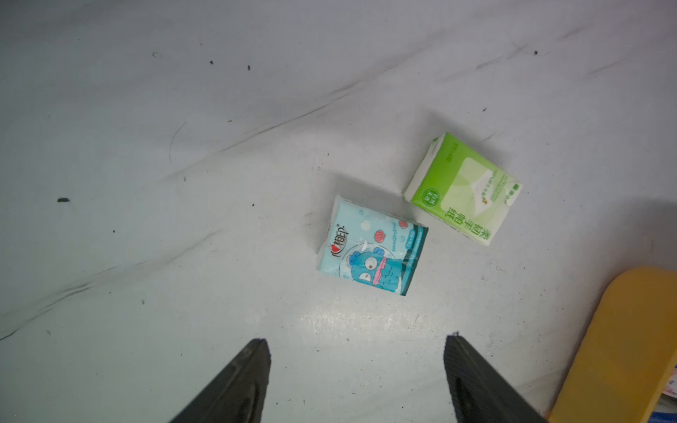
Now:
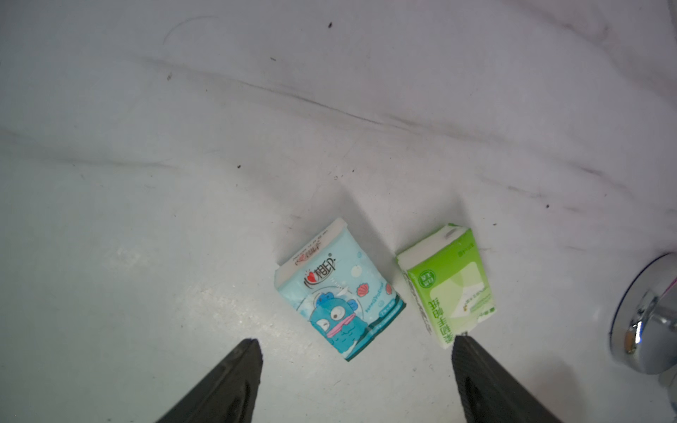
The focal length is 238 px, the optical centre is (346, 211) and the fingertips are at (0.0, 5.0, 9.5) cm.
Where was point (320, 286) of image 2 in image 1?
[345, 251]
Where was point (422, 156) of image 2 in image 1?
[375, 103]
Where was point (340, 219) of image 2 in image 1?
[337, 195]
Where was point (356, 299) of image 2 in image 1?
[379, 245]
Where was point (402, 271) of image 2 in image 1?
[412, 204]
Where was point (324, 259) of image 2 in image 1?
[336, 230]
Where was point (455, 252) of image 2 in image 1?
[443, 160]
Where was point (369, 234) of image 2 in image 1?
[370, 192]
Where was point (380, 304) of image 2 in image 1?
[402, 239]
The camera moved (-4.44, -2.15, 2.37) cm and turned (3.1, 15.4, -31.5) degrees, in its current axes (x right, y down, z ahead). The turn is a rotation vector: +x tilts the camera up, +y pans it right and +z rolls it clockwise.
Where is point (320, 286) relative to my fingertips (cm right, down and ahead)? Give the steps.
In image 1: (345, 251)
Lens distortion: small
Corrected for the turn = (345, 251) rotated by (-3.1, -15.4, 31.5) degrees = (256, 241)
Disparity in x = 256 - 320 = -64 px
Pixels from centre = 256 - 346 = -90 px
Depth = (focal length * move right - pixels from centre * move ahead) / disparity = (238 * (-4.44) - (-90) * 2.37) / (-64) = (-1056.72 - (-213.3)) / (-64) = -843.42 / (-64) = 13.2 cm
Right of the camera ~ -1.5 cm
Down from the camera ~ 3.9 cm
From the fingertips = (right, down, depth) - fingertips = (-1.5, 3.9, 13.2) - (0.0, 5.0, 9.5) = (-1.5, -1.1, 3.7) cm
Between the fingers? no
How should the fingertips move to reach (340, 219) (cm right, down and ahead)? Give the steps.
In image 1: (337, 195)
Lens distortion: small
Corrected for the turn = (337, 195) rotated by (-3.1, -15.4, 31.5) degrees = (281, 187)
Disparity in x = 281 - 340 = -59 px
Pixels from centre = 281 - 346 = -65 px
Depth = (focal length * move right - pixels from centre * move ahead) / disparity = (238 * (-4.44) - (-65) * 2.37) / (-59) = (-1056.72 - (-154.05)) / (-59) = -902.67 / (-59) = 15.3 cm
Right of the camera = (x - centre x) * depth / focal length = (340 - 346) * 15.3 / 238 = -0.4 cm
Down from the camera = (y - centre y) * depth / focal length = (219 - 211) * 15.3 / 238 = 0.5 cm
From the fingertips = (right, down, depth) - fingertips = (-0.4, 0.5, 15.3) - (0.0, 5.0, 9.5) = (-0.4, -4.5, 5.8) cm
Between the fingers? no
